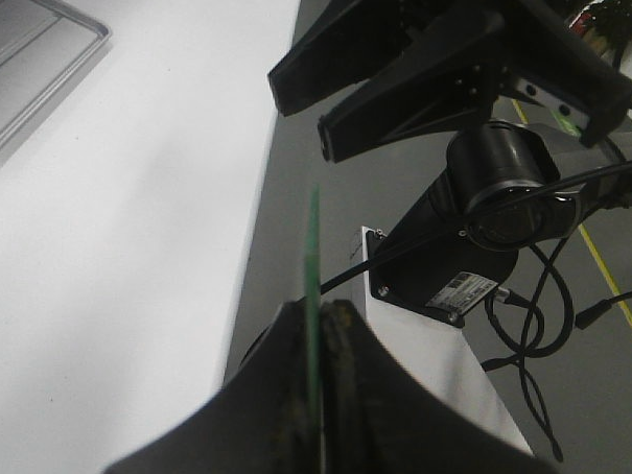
relative depth the spot at (119, 72) wrt the spot at (583, 88) - 28.3cm
closest to lens, the spot at (192, 10) or the spot at (436, 344) - the spot at (436, 344)
range to the spot at (535, 182) - 34.4cm
the spot at (225, 141) camera distance - 48.0cm
